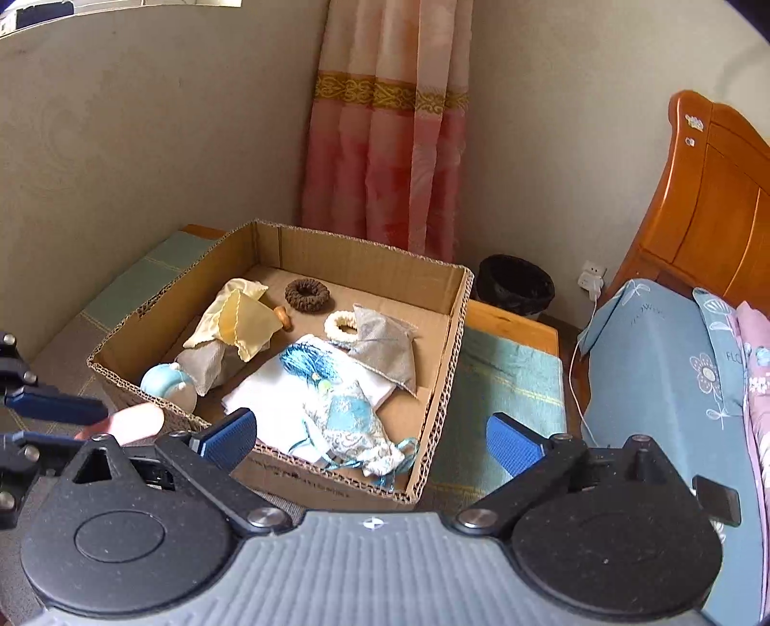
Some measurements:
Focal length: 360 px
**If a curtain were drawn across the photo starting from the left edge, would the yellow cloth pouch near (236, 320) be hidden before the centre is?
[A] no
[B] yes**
B

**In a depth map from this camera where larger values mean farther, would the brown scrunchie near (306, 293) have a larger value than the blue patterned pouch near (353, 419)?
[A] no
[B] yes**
B

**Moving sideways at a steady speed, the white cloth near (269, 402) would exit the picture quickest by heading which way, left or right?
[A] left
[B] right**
A

